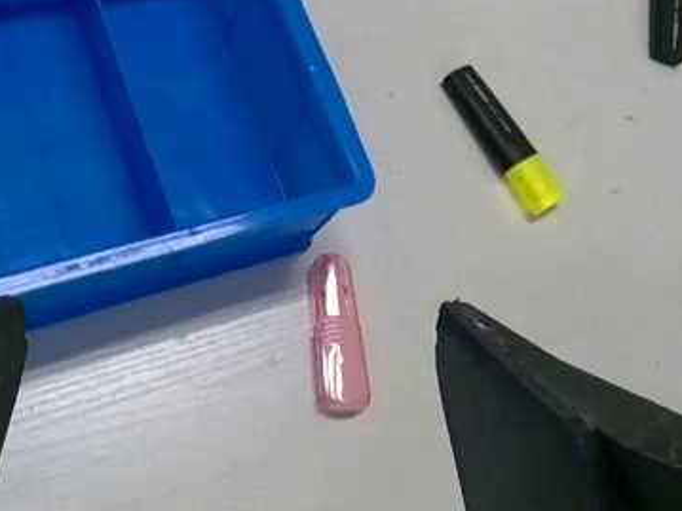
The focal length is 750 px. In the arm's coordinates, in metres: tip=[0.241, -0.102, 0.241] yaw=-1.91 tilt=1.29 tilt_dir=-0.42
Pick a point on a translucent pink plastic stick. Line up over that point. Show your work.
Translucent pink plastic stick: pixel (341, 375)
Spot straight below the gripper: (115, 444)
Error right in the image ≈ 0.113 m
Error up in the image ≈ 0.039 m
Image right, in the arm's axes = (cos(yaw), sin(yaw)) = (cos(-1.91), sin(-1.91)) = (-0.333, -0.943)
Image up, in the arm's axes = (-sin(yaw), cos(yaw)) = (0.943, -0.333)
Move = error right × image right + error up × image up = 0.113 × (-0.333, -0.943) + 0.039 × (0.943, -0.333) = (-0.001, -0.120) m
Goal = tip + move = (0.241, -0.102) + (-0.001, -0.120) = (0.240, -0.222) m
Distance to move = √((-0.001)² + (-0.120)²) = 0.120 m
Lined up before moving (within 0.02 m)? 0.120 ≥ 0.02, so no
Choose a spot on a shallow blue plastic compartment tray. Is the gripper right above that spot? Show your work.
Shallow blue plastic compartment tray: pixel (54, 95)
Spot straight below the gripper: (115, 444)
Error right in the image ≈ -0.048 m
Error up in the image ≈ 0.181 m
Image right, in the arm's axes = (cos(yaw), sin(yaw)) = (cos(-1.91), sin(-1.91)) = (-0.333, -0.943)
Image up, in the arm's axes = (-sin(yaw), cos(yaw)) = (0.943, -0.333)
Move = error right × image right + error up × image up = -0.048 × (-0.333, -0.943) + 0.181 × (0.943, -0.333) = (0.187, -0.015) m
Goal = tip + move = (0.241, -0.102) + (0.187, -0.015) = (0.428, -0.117) m
Distance to move = √(0.187² + (-0.015)²) = 0.188 m
Lined up (within 0.02 m)? 0.188 ≥ 0.02, so no
